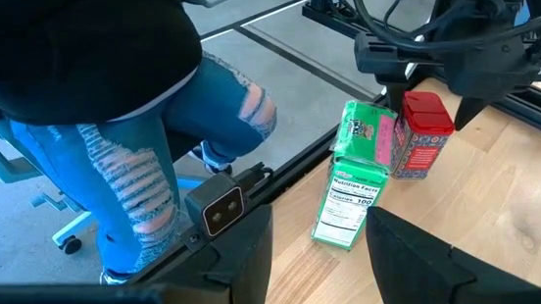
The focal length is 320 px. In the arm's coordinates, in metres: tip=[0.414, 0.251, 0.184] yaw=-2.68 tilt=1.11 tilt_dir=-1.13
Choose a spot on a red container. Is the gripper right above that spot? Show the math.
Red container: at (424, 133)
Going straight down, the gripper lands: below the image
Gap right in the image ≈ 0.130 m
Gap up in the image ≈ 0.185 m
Image right, in the arm's axes = (cos(yaw), sin(yaw)) = (cos(-2.68), sin(-2.68)) = (-0.895, -0.445)
Image up, in the arm's axes = (-sin(yaw), cos(yaw)) = (0.445, -0.895)
Move = gap right · image right + gap up · image up = 0.130 · (-0.895, -0.445) + 0.185 · (0.445, -0.895) = (-0.034, -0.223) m
Goal = tip + move = (0.414, 0.251) + (-0.034, -0.223) = (0.380, 0.028) m
Distance to move = √((-0.034)² + (-0.223)²) = 0.226 m
Lined up (within 0.02 m)? 0.226 ≥ 0.02, so no
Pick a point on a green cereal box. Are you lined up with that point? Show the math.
Green cereal box: at (357, 177)
Going straight down, the gripper lands: below the image
Gap right in the image ≈ 0.040 m
Gap up in the image ≈ 0.092 m
Image right, in the arm's axes = (cos(yaw), sin(yaw)) = (cos(-2.68), sin(-2.68)) = (-0.895, -0.445)
Image up, in the arm's axes = (-sin(yaw), cos(yaw)) = (0.445, -0.895)
Move = gap right · image right + gap up · image up = 0.040 · (-0.895, -0.445) + 0.092 · (0.445, -0.895) = (0.005, -0.100) m
Goal = tip + move = (0.414, 0.251) + (0.005, -0.100) = (0.419, 0.151) m
Distance to move = √(0.005² + (-0.100)²) = 0.100 m
Lined up (within 0.02 m)? 0.100 ≥ 0.02, so no
